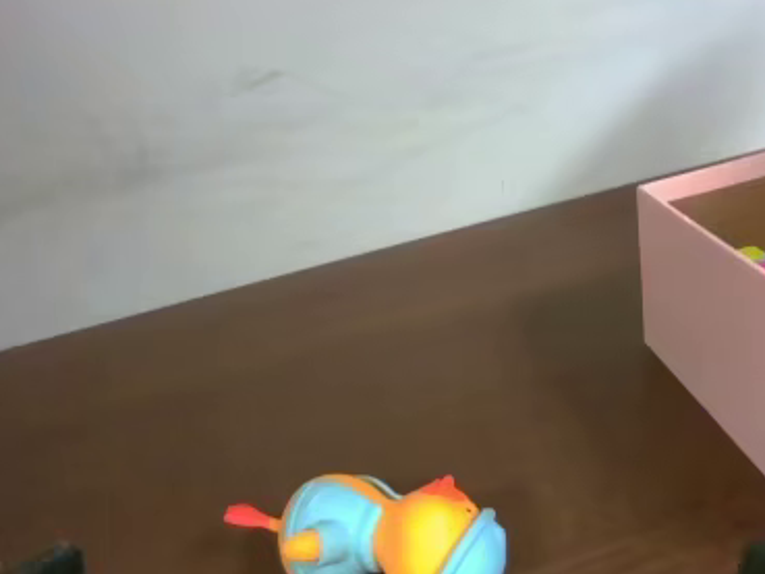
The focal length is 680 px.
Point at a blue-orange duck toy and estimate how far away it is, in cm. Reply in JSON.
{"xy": [357, 531], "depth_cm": 27.6}
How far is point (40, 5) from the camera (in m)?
0.504
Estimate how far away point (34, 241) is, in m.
0.587
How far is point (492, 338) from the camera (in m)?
0.456
